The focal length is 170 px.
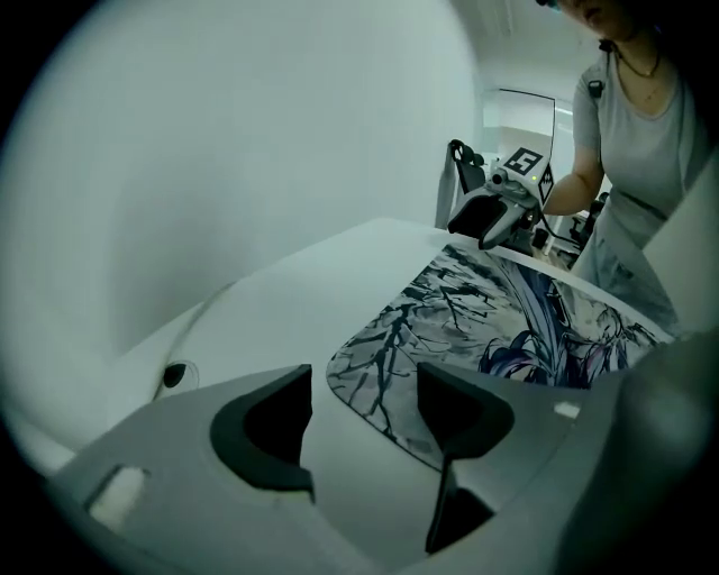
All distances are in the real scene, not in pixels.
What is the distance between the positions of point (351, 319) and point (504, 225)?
0.242 m

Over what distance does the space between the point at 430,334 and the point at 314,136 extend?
43.4 centimetres

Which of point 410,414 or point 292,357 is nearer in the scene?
point 410,414

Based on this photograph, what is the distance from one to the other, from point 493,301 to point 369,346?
0.149 metres

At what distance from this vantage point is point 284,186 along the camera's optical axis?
0.955ft

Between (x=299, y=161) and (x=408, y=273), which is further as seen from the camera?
(x=299, y=161)

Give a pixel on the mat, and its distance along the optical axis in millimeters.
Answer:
(506, 327), 134 millimeters

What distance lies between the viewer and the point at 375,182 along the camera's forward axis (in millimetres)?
503

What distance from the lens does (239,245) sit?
10.30 inches

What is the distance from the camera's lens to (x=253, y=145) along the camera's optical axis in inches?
8.47

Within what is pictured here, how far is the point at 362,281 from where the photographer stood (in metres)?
0.225

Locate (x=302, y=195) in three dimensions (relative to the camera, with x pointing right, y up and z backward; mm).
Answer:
(-127, 191, -330)

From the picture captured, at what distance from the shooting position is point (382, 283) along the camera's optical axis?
0.217 m

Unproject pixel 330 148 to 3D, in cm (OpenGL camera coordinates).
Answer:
(-7.4, 32.5, -33.8)

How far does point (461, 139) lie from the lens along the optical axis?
108.8 centimetres

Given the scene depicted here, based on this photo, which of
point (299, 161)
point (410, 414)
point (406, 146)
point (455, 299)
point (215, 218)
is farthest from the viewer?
point (406, 146)

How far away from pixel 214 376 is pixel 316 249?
0.262 meters

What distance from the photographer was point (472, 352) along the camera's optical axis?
0.121 m
